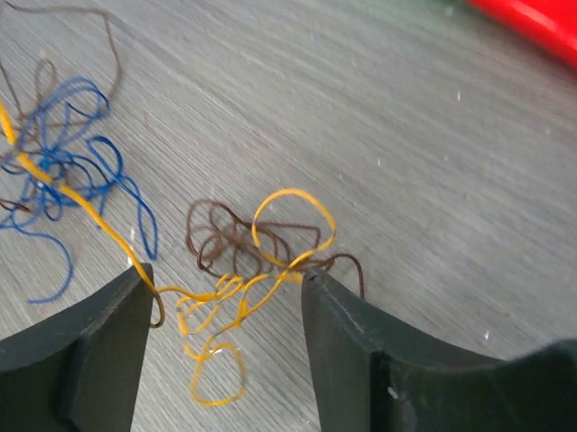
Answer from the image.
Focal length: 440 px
> Guess how far the surface at (527, 235) is from the lens. Say it as you would aloud.
twenty-one centimetres
> Distance of the surface at (182, 430) from the lens? Say it as you would aloud.
twenty-three centimetres
> i need the depth for the surface at (510, 74)
Say it as you would aloud.
twenty-four centimetres
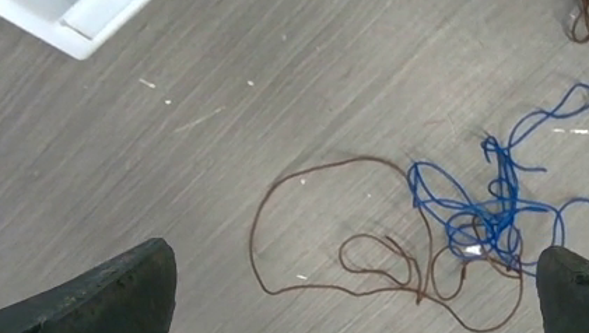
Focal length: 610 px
> Guess how far the surface at (237, 195) is from the lens. Say it as you would aloud.
forty-two centimetres
> Distance of the surface at (202, 308) from the lens? Say it as you would aloud.
forty-four centimetres
> i need the depth for the surface at (63, 126)
Say it as you would aloud.
forty-two centimetres
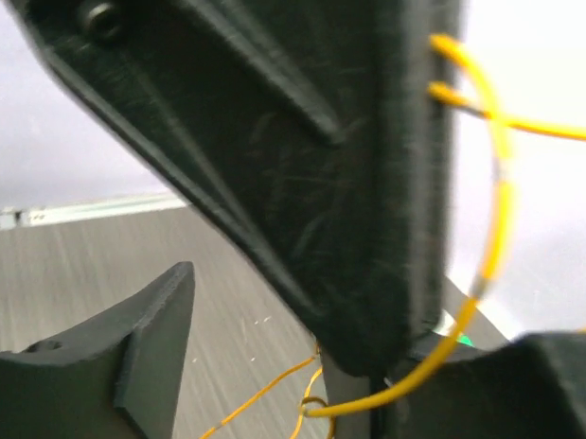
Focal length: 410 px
> Guess how far the surface at (133, 263) is from the lens. Say it as you would aloud.
fifty-six centimetres
> Distance of the surface at (295, 302) from the lens? Say it as you would aloud.
seven centimetres
> i need the depth for the surface at (11, 339)
Say it as you would aloud.
forty-three centimetres
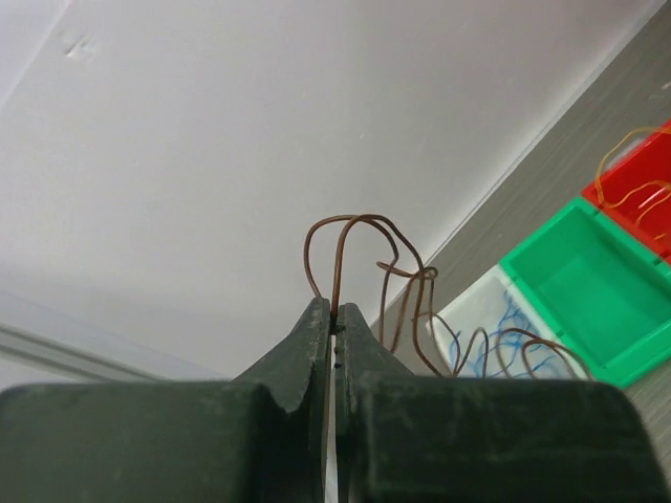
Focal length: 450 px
> Guess how far the surface at (155, 252) is from the lens. Say it as you would aloud.
sixty-two centimetres
> Distance of the surface at (29, 65) from the lens? Say it as you would aloud.
forty-eight centimetres
> i need the depth for the surface at (404, 195)
Say it as you would aloud.
seventy centimetres
